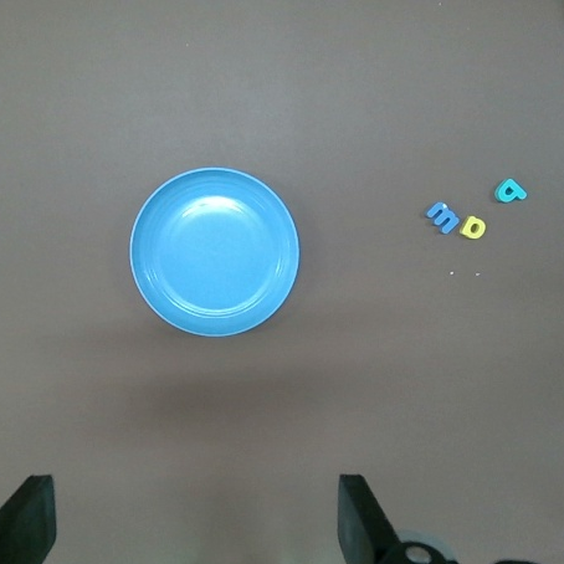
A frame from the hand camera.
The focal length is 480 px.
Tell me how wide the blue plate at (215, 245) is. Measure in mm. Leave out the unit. 197
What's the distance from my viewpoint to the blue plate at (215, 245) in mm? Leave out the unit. 581
